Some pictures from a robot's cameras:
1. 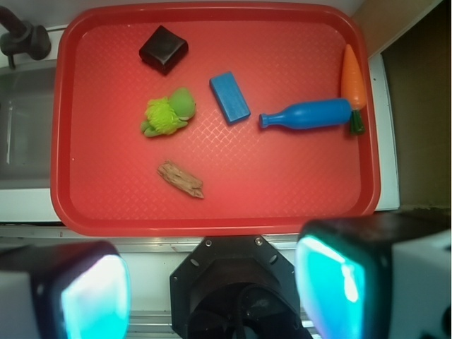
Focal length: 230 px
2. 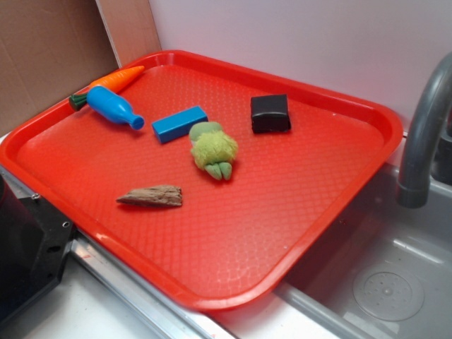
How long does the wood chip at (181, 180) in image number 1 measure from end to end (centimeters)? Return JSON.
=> {"answer_cm": 6.1}
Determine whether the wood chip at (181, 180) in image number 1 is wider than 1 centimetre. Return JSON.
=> {"answer": true}
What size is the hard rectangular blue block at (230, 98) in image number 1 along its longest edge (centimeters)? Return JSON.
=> {"answer_cm": 6.1}
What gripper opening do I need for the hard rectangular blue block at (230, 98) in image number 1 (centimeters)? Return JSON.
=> {"answer_cm": 3.0}
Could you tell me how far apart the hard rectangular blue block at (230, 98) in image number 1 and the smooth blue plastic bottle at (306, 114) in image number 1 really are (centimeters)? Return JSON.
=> {"answer_cm": 9.1}
